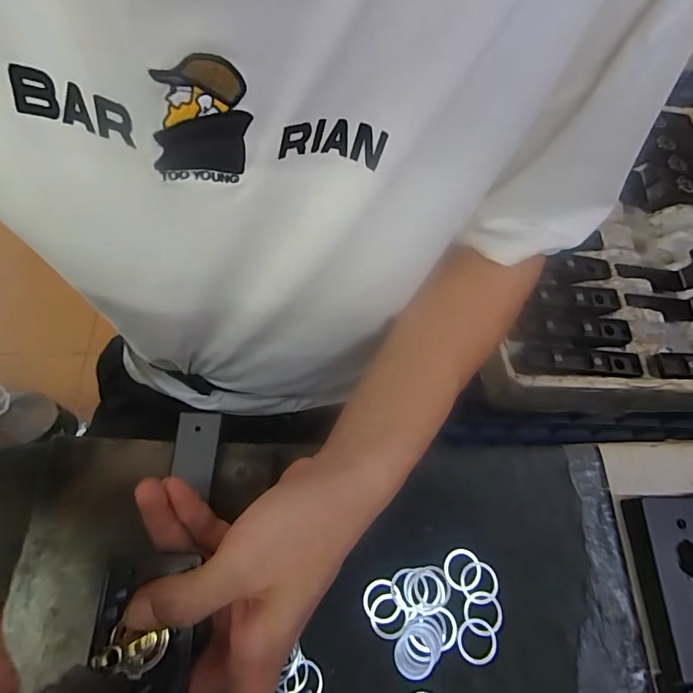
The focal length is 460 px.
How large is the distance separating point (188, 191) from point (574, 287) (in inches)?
20.84

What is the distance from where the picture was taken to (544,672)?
0.29 m

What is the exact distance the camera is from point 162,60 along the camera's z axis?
168 millimetres

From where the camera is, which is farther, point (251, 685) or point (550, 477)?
point (550, 477)

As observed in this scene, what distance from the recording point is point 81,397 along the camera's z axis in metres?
1.07

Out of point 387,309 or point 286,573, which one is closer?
point 286,573

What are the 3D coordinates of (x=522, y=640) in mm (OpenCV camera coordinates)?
(114, 191, 299)

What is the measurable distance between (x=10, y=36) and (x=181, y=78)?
62mm

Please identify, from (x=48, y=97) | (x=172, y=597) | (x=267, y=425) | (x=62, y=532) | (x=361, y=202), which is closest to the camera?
(x=48, y=97)

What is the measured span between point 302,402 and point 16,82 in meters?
0.36

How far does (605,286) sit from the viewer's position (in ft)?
2.00

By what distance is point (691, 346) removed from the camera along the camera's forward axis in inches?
24.44

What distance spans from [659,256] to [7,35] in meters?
0.78

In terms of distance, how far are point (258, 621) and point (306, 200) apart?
0.20 meters

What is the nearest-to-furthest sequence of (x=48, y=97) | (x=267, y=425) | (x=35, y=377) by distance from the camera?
1. (x=48, y=97)
2. (x=267, y=425)
3. (x=35, y=377)

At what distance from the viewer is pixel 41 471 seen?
303mm

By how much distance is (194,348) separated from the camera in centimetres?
36.9

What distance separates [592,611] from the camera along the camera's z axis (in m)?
0.31

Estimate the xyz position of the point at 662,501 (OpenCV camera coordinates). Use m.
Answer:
(0.215, 0.106, 0.314)

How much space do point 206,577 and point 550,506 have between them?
0.25 m

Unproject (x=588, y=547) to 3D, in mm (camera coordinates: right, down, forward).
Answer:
(171, 142, 326)

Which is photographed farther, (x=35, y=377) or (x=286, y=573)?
(x=35, y=377)

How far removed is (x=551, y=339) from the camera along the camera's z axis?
1.808 feet
